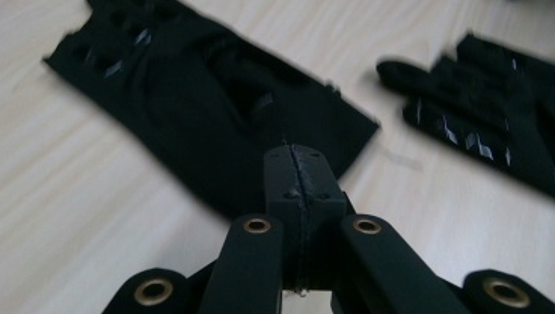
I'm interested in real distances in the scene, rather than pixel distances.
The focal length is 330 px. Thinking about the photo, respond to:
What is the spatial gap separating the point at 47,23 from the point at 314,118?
0.633ft

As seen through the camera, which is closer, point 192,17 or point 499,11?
point 192,17

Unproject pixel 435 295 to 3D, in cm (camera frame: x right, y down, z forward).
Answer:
(2.6, 2.3, 5.5)

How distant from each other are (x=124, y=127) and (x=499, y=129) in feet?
0.674

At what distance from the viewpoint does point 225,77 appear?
181 mm

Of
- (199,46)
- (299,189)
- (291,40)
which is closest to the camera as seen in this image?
(299,189)

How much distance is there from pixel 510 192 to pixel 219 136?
0.156 m

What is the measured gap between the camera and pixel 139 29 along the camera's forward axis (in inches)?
7.70

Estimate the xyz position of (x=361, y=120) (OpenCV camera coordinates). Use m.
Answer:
(0.045, -0.020, 0.181)

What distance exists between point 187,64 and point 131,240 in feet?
0.326

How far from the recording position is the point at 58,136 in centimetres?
16.8

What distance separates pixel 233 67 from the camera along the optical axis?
18.5 centimetres

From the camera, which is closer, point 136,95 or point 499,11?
point 136,95

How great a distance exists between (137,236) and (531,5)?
344 mm

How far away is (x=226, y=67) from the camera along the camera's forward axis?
18.5cm

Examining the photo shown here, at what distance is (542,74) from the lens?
0.692ft

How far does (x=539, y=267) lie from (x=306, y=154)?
134 mm

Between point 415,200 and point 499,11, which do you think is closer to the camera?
point 415,200

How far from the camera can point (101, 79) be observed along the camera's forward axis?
176mm

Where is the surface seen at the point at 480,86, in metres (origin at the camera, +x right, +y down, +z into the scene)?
(0.123, -0.043, 0.203)

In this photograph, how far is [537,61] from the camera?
0.215m

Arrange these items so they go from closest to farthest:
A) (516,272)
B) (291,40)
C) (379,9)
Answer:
(516,272), (291,40), (379,9)

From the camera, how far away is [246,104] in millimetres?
171
